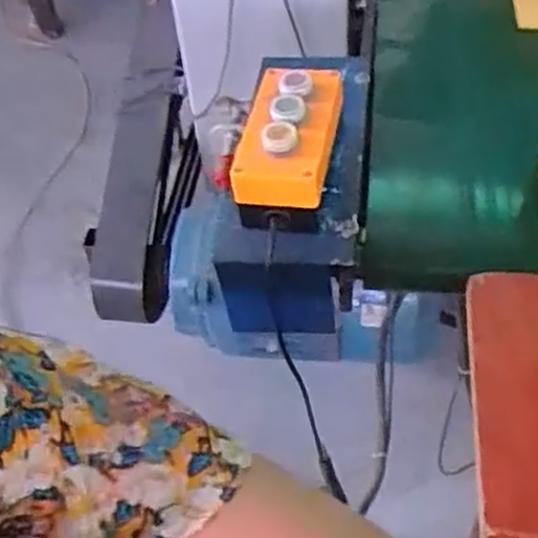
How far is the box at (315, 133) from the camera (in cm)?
66.0
